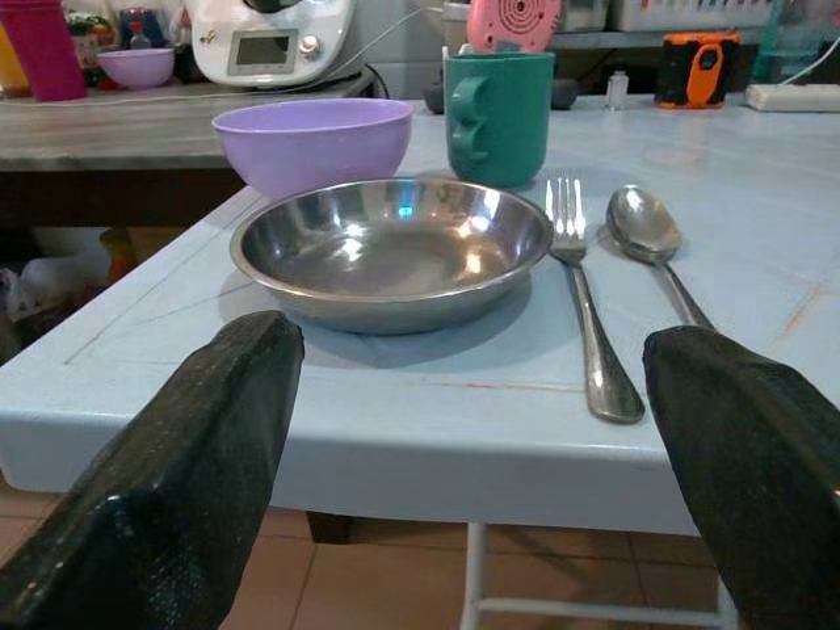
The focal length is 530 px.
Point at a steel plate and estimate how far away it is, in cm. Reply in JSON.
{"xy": [393, 248], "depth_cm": 30.9}
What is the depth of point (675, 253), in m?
0.304
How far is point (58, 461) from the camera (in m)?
0.210
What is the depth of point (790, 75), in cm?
71.7
